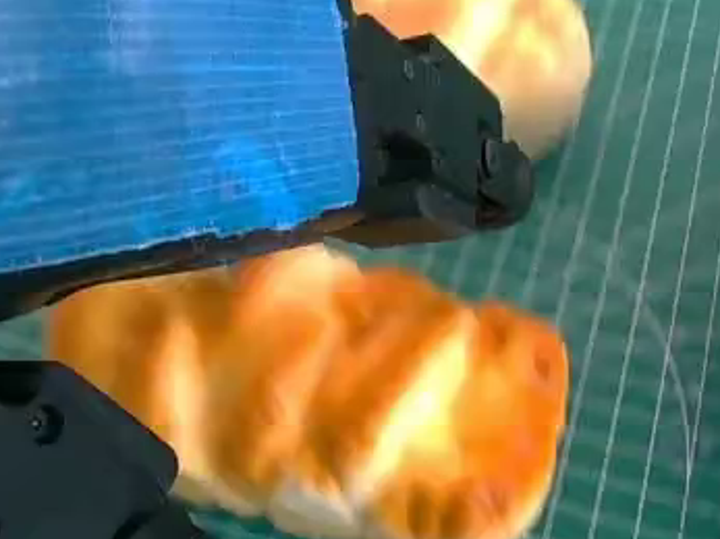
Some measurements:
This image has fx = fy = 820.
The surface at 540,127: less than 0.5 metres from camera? Yes.
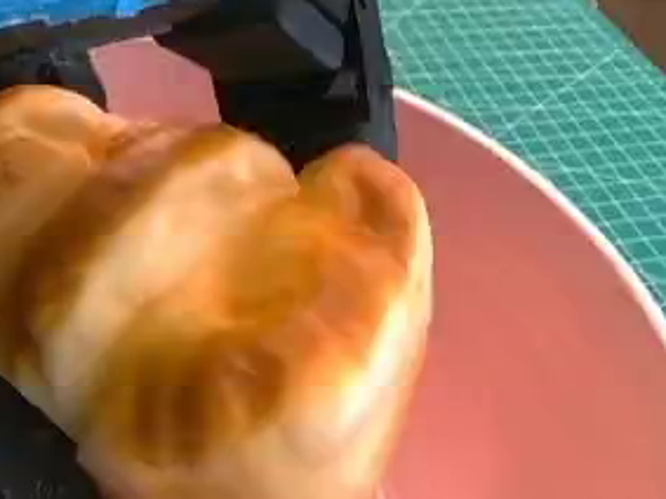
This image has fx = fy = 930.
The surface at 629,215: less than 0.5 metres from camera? Yes.
